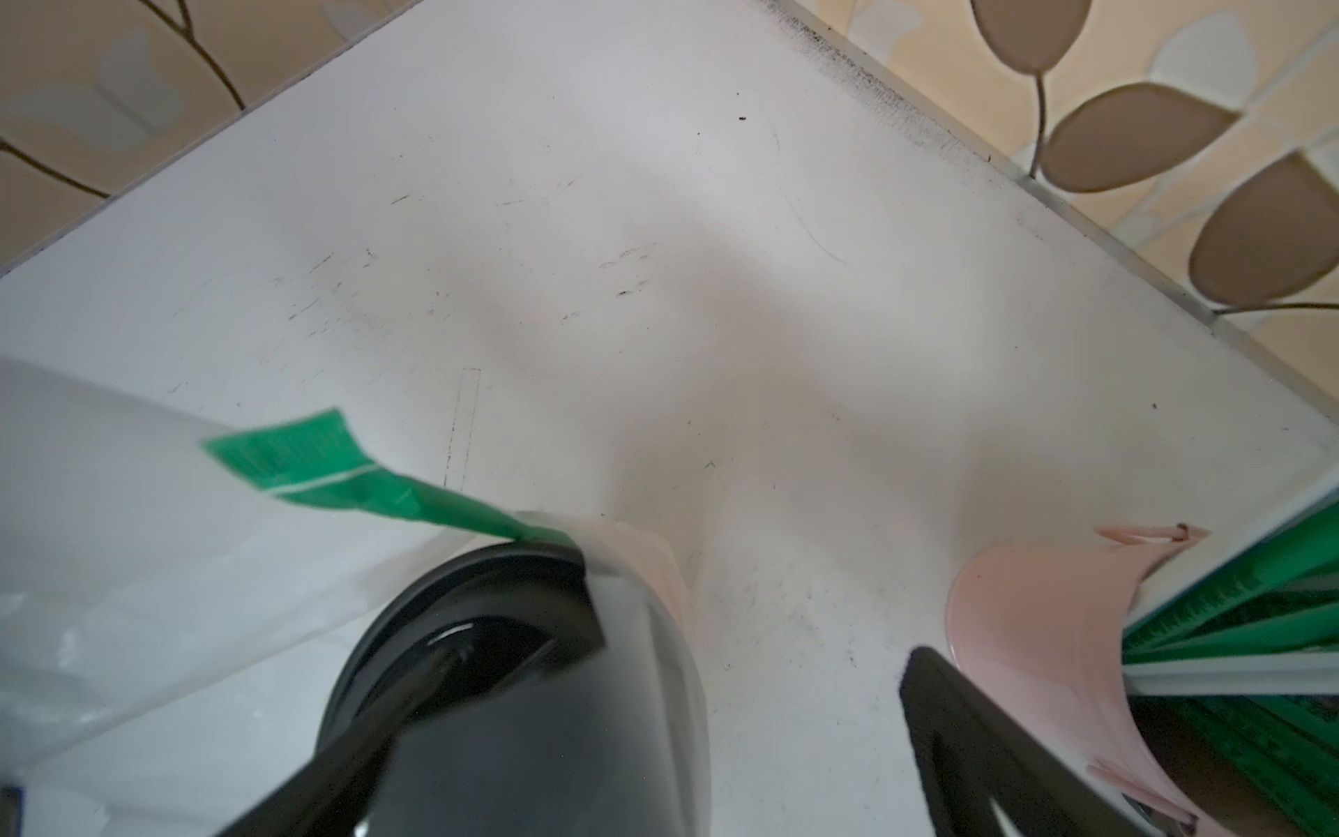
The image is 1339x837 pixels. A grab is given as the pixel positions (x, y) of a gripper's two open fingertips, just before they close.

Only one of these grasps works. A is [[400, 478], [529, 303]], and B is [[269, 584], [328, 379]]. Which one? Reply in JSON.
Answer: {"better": "B", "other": "finger_hits_object"}

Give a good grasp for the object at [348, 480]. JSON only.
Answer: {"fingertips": [[346, 555], [389, 409]]}

